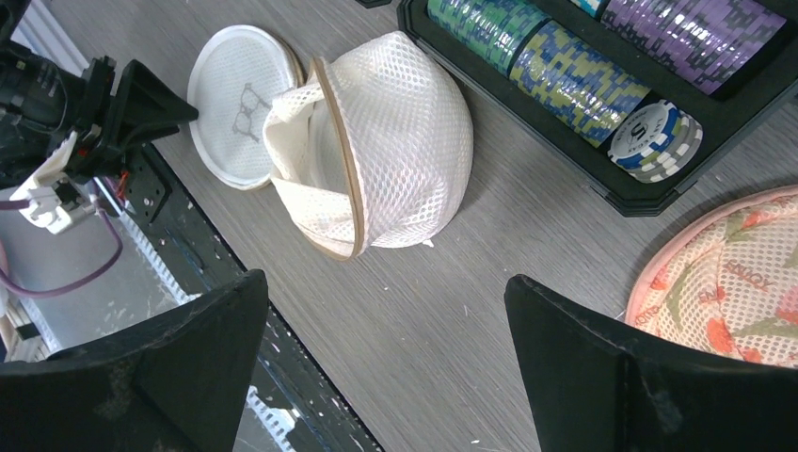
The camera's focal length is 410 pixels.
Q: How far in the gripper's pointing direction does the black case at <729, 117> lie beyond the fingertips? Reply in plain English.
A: About 8.8 cm.
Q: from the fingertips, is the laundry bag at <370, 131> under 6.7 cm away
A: no
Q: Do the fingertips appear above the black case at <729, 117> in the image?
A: No.
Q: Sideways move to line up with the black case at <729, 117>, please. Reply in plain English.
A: It comes to 16.9 cm to the right.
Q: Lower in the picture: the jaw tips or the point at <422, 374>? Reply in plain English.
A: In the picture, the point at <422, 374> appears lower than the jaw tips.
